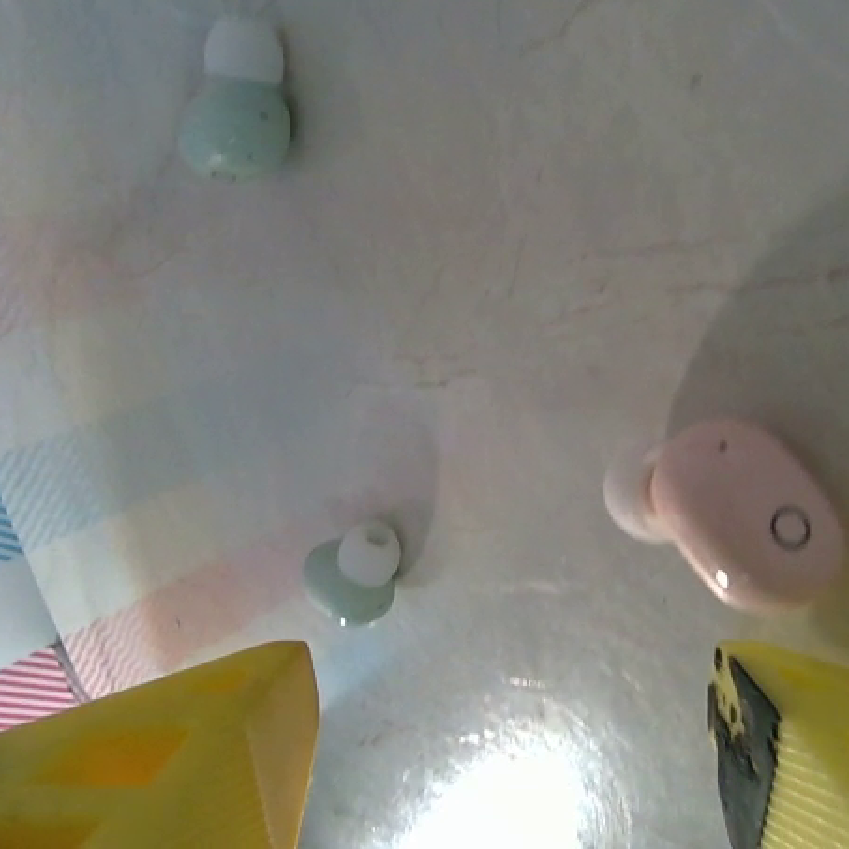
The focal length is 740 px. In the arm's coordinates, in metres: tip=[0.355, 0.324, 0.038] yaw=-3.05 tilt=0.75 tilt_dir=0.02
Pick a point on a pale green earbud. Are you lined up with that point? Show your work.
Pale green earbud: at (235, 135)
Spot straight below the gripper: (617, 592)
Offset right in the picture ≈ -0.067 m
Offset up in the picture ≈ 0.062 m
Picture right, in the arm's axes = (cos(yaw), sin(yaw)) = (cos(-3.05), sin(-3.05)) = (-0.996, -0.091)
Picture up, in the arm's axes = (-sin(yaw), cos(yaw)) = (0.091, -0.996)
Move = offset right × picture right + offset up × picture up = -0.067 × (-0.996, -0.091) + 0.062 × (0.091, -0.996) = (0.072, -0.056) m
Goal = tip + move = (0.355, 0.324) + (0.072, -0.056) = (0.427, 0.268) m
Distance to move = √(0.072² + (-0.056)²) = 0.091 m
Lined up (within 0.02 m)? 0.091 ≥ 0.02, so no
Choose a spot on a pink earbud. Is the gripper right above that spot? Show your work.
Pink earbud: at (718, 491)
Spot straight below the gripper: (617, 592)
Offset right in the picture ≈ 0.019 m
Offset up in the picture ≈ 0.029 m
Picture right, in the arm's axes = (cos(yaw), sin(yaw)) = (cos(-3.05), sin(-3.05)) = (-0.996, -0.091)
Picture up, in the arm's axes = (-sin(yaw), cos(yaw)) = (0.091, -0.996)
Move = offset right × picture right + offset up × picture up = 0.019 × (-0.996, -0.091) + 0.029 × (0.091, -0.996) = (-0.016, -0.031) m
Goal = tip + move = (0.355, 0.324) + (-0.016, -0.031) = (0.339, 0.293) m
Distance to move = √((-0.016)² + (-0.031)²) = 0.035 m
Lined up (within 0.02 m)? 0.035 ≥ 0.02, so no
